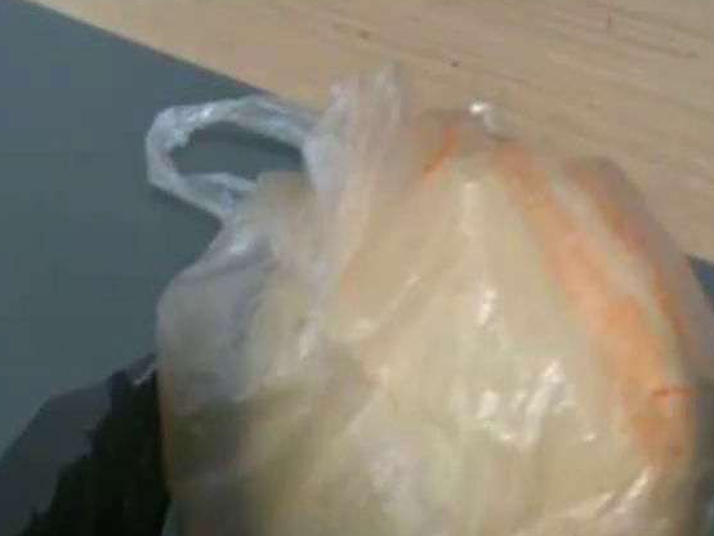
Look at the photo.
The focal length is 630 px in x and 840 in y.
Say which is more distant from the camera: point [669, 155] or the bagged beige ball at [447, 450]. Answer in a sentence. That's point [669, 155].
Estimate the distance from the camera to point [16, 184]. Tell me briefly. 18.3 cm from the camera.
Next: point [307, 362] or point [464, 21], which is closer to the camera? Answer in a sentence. The closer one is point [307, 362].
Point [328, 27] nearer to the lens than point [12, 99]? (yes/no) No
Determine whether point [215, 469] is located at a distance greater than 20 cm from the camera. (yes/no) No
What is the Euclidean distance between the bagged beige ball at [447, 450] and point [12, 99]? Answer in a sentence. The distance is about 18.3 cm.
